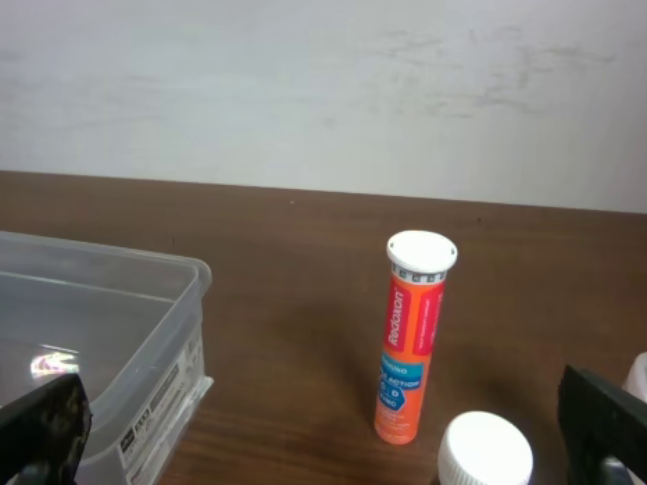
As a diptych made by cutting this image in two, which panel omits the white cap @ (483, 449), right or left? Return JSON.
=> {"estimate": "left"}
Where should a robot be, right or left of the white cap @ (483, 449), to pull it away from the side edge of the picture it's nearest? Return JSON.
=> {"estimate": "left"}
